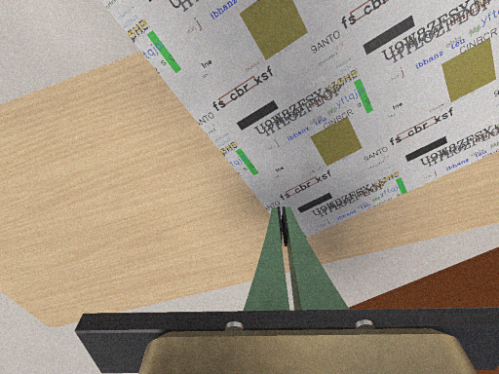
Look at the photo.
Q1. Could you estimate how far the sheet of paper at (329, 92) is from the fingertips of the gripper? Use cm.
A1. 11.8

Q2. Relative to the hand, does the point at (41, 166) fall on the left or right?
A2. left

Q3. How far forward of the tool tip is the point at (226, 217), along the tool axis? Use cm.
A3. 10.8

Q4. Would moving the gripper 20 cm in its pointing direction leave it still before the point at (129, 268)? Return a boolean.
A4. False

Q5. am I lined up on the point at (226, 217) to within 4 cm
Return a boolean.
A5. False

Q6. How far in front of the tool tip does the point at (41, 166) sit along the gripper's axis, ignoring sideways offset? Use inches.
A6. 4.0

